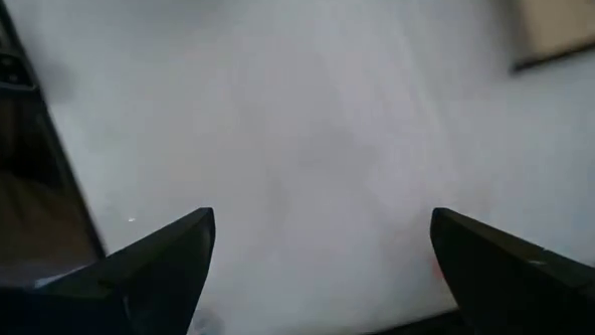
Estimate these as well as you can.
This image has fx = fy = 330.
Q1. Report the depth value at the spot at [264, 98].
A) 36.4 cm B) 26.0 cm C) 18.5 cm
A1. A)

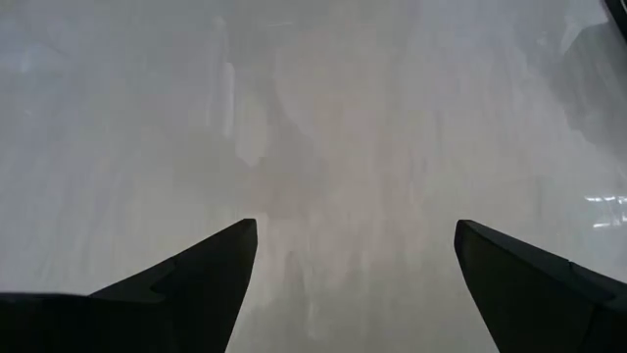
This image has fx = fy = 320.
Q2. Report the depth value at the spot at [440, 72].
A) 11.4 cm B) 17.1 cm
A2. B)

